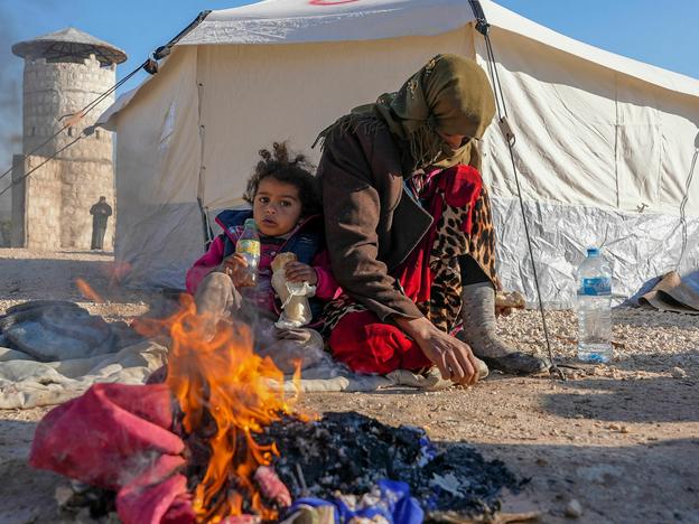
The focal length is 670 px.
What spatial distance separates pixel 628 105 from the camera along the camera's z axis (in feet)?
21.5

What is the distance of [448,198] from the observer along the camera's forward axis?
279cm

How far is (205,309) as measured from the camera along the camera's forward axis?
2313 mm

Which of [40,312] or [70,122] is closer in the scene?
[40,312]

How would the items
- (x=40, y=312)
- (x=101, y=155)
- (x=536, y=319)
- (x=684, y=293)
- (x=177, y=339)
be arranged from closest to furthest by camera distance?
(x=177, y=339), (x=40, y=312), (x=536, y=319), (x=684, y=293), (x=101, y=155)

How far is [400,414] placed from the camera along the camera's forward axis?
2.16m

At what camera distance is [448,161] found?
2.89m

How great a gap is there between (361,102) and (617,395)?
378 centimetres

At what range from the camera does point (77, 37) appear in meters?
22.6

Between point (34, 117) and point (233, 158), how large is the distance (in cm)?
1723

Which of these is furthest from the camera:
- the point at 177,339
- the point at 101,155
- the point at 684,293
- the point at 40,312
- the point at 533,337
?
the point at 101,155

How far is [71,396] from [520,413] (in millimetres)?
1499

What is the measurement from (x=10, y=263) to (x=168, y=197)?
12.0 feet

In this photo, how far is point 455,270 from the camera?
9.21 feet

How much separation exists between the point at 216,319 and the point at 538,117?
4518mm

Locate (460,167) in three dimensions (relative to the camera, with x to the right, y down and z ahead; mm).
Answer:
(475, -403, 2871)

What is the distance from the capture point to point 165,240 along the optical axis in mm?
6816

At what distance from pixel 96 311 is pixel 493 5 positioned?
3.83 m

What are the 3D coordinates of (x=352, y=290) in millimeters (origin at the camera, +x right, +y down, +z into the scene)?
(10, 107, 2516)

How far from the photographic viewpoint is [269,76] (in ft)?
19.2

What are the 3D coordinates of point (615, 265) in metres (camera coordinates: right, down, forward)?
(2.55, 0.04, 6.48)

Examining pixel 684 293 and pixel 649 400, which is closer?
pixel 649 400
